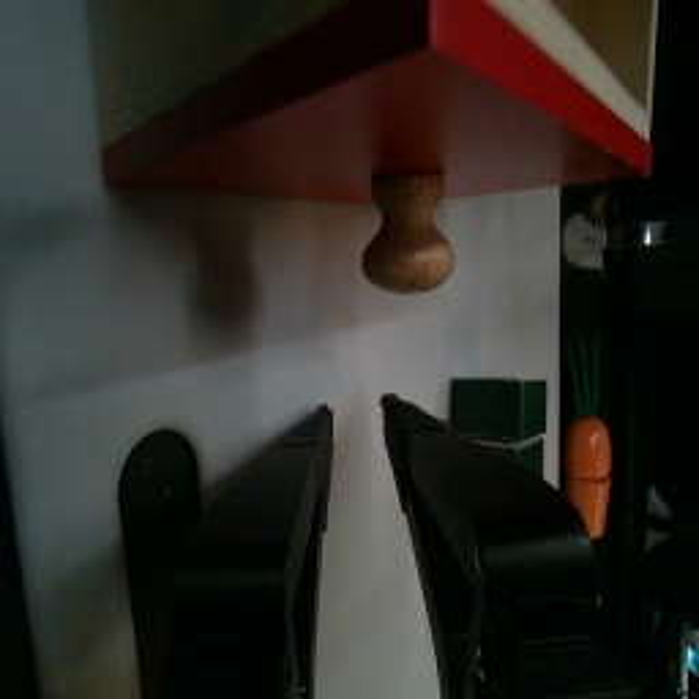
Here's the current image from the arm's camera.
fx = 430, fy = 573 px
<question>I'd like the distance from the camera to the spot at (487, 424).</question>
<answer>0.190 meters</answer>
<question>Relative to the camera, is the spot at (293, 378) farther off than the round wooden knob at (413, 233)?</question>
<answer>yes</answer>
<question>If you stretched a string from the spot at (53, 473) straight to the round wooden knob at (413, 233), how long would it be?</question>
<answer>0.087 meters</answer>
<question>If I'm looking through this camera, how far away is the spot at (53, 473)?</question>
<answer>0.091 meters</answer>
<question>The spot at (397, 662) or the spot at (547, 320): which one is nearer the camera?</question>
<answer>the spot at (397, 662)</answer>
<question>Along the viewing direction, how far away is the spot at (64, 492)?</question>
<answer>0.092 meters</answer>
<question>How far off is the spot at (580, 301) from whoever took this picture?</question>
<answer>0.352 meters</answer>
